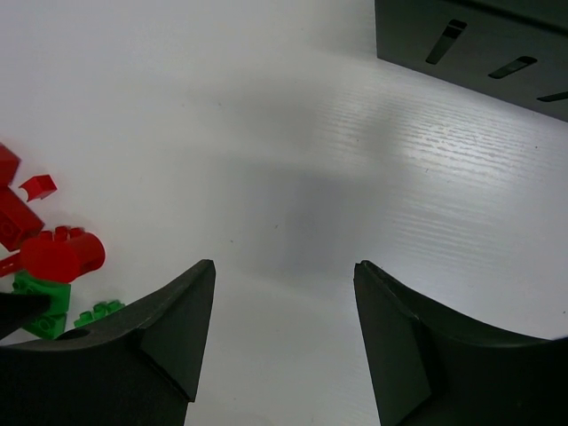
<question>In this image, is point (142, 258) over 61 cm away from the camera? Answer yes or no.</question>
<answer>no</answer>
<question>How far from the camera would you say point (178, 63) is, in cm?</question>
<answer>26.2 cm</answer>
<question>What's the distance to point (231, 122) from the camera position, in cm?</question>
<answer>26.2 cm</answer>
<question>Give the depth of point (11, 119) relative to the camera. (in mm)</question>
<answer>310 mm</answer>
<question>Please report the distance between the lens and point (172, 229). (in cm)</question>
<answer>29.5 cm</answer>
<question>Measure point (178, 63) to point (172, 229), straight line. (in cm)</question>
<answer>13.2 cm</answer>
